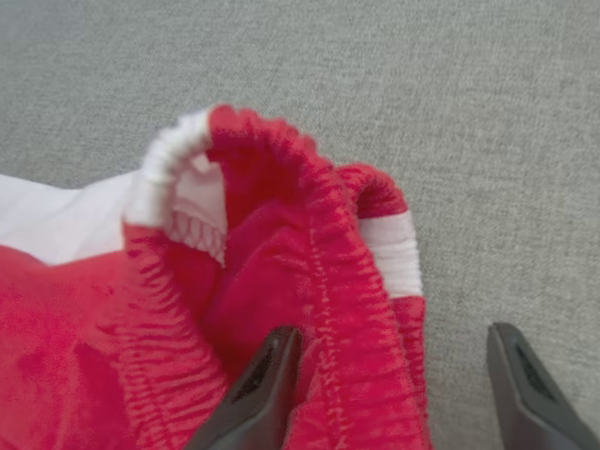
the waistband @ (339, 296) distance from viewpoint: 9.4cm.
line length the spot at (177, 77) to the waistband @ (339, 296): 12.7cm.
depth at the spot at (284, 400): 8.8cm.
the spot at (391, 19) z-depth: 17.1cm.
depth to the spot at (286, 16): 19.1cm.
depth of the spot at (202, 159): 10.0cm.
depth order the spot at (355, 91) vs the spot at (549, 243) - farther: The spot at (355, 91).
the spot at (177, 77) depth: 18.9cm.
